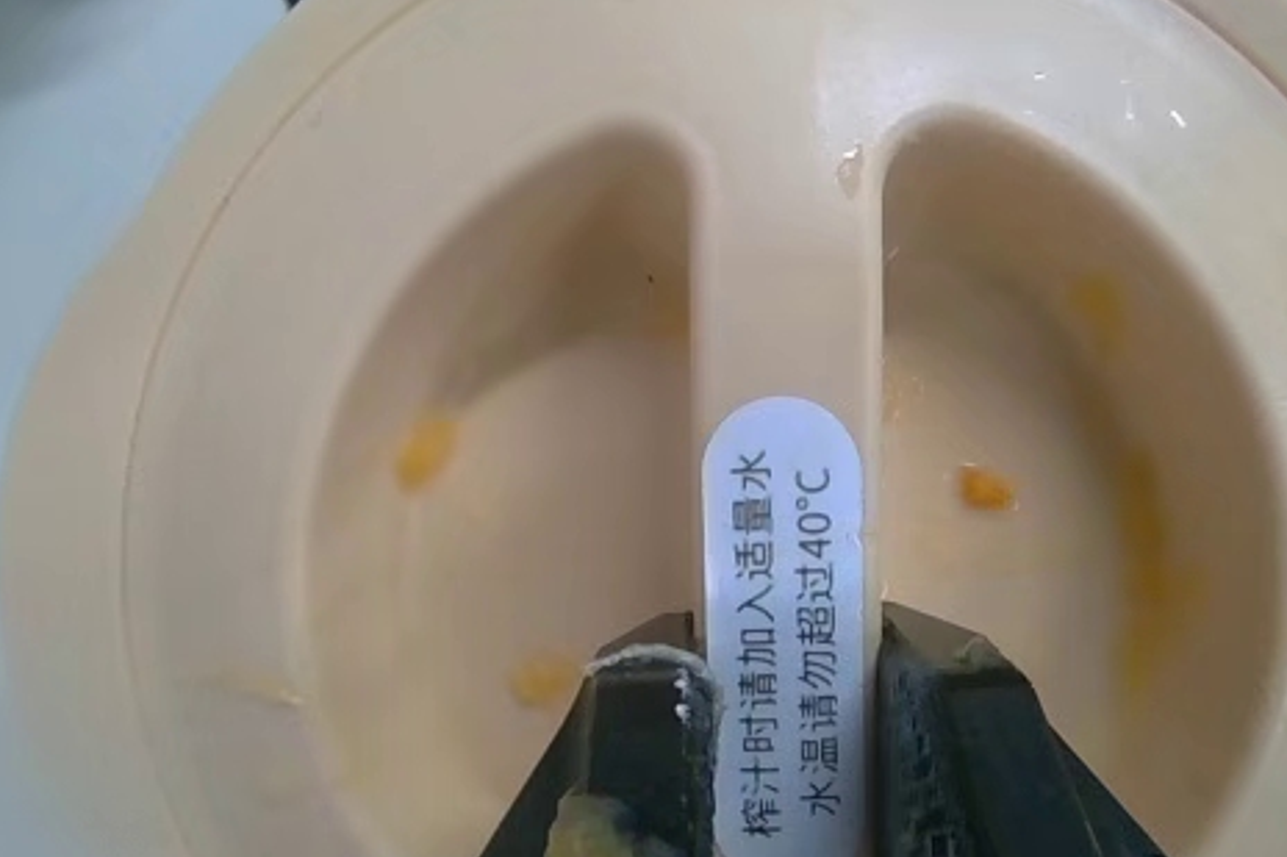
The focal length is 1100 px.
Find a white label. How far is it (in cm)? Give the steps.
Location: (783, 630)
Endpoints: (705, 645), (863, 641)
Apparent size = √((863 − 705)² + (645 − 641)²) = 158 px
Actual size ≈ 1.3 cm
Depth = focal length × actual size ÷ apparent size = 1100 × 1.3 ÷ 158 = 9.1 cm
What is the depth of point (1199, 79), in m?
0.101
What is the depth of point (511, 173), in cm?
9.9
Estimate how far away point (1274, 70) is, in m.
0.100
